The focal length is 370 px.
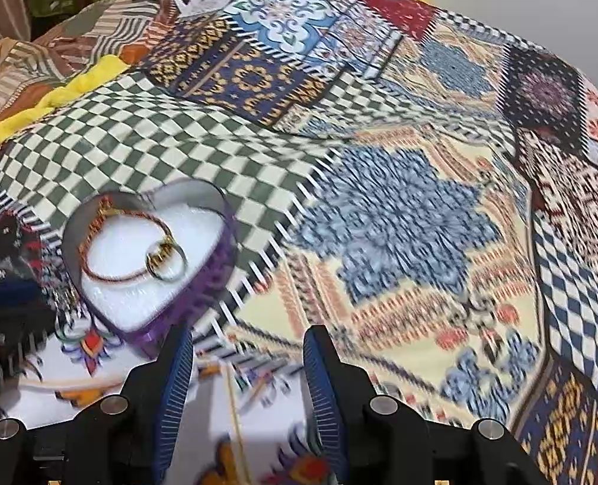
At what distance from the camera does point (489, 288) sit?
17.8cm

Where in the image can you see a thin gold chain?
[240, 440]

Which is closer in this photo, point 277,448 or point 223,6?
point 277,448

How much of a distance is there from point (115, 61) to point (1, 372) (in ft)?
1.480

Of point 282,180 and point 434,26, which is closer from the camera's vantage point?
point 282,180

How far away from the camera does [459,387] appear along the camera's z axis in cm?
14.9

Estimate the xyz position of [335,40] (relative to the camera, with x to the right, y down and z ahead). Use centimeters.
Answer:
(5.2, -24.6, 40.0)

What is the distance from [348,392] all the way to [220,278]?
0.120 m

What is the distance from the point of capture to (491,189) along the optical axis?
24.1cm

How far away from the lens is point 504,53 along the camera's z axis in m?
0.499

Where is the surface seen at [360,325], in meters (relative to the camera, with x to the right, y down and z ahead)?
(0.031, 0.042, 0.180)

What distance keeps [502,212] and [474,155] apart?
70 millimetres

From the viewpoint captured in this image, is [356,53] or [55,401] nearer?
[55,401]

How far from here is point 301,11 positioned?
1.322 ft

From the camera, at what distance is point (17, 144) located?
9.71 inches

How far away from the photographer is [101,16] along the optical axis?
75.9cm

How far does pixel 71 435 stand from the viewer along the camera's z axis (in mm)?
55

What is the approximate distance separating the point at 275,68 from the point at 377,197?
23.1cm
